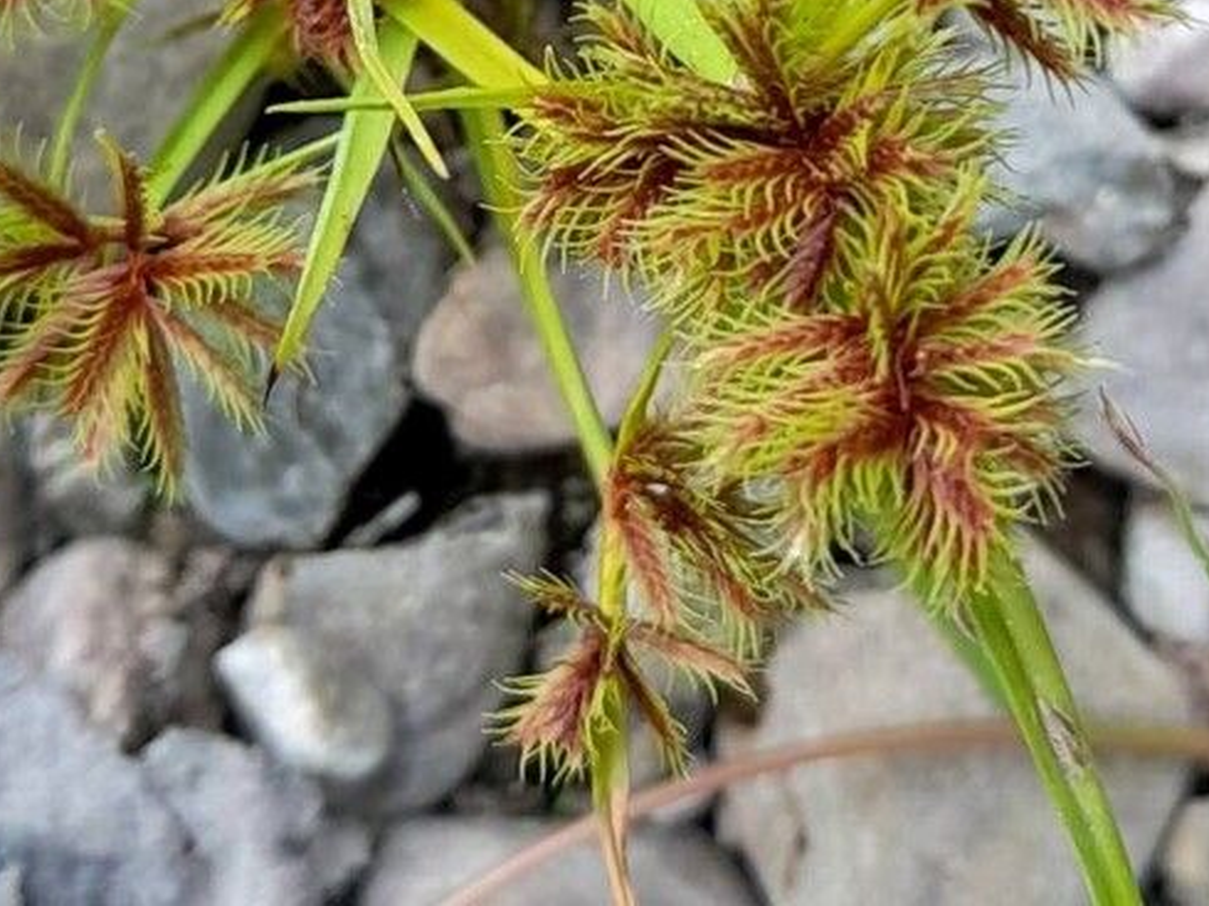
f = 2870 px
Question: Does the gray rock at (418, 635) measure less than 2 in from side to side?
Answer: yep

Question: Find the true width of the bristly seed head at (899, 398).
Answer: That'd be about 0.6 in.

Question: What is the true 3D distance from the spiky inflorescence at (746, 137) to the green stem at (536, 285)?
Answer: Roughly 0.8 in in a straight line.

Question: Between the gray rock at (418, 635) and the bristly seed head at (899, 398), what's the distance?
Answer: Looks like 1.7 in.

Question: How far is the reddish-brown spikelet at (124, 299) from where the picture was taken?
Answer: 5.4 in, roughly.

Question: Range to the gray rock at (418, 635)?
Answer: That's 6.2 in.

